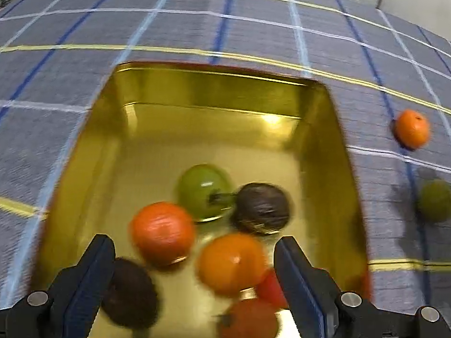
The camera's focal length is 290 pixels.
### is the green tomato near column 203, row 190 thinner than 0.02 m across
No

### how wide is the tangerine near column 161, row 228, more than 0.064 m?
No

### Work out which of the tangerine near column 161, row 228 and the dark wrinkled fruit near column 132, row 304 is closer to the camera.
The dark wrinkled fruit

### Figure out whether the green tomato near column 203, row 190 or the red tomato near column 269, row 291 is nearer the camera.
The red tomato

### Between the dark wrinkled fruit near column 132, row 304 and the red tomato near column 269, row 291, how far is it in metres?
0.076 m

